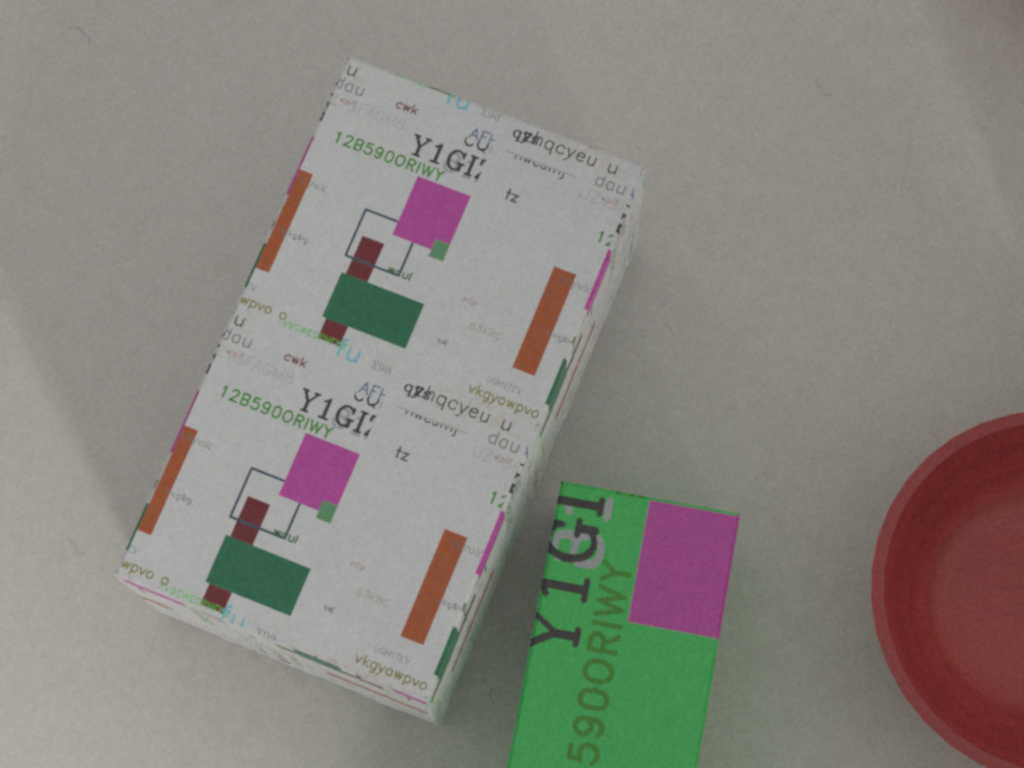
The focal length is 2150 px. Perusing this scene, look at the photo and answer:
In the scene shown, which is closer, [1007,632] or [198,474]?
[198,474]

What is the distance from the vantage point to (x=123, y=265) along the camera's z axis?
0.544m

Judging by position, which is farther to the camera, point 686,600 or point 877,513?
point 877,513

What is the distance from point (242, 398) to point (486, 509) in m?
0.059

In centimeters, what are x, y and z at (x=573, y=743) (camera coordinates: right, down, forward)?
(1.4, 8.0, 47.7)

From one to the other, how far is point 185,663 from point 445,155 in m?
0.139

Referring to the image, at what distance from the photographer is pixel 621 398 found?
21.01 inches

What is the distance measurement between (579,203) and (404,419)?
6.3cm

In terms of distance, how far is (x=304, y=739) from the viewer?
515 mm

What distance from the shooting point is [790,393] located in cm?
53.3

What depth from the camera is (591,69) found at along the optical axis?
55.5 cm

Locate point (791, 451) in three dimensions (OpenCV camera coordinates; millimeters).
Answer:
(69, 17, 530)

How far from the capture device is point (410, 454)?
468mm

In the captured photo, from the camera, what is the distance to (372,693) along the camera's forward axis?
1.627 ft

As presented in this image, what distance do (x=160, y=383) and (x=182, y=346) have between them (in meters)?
0.011

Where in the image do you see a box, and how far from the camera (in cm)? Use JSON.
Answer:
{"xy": [388, 390], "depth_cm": 47.2}

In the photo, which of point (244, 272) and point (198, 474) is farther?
point (244, 272)

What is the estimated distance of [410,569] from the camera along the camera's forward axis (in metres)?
0.462
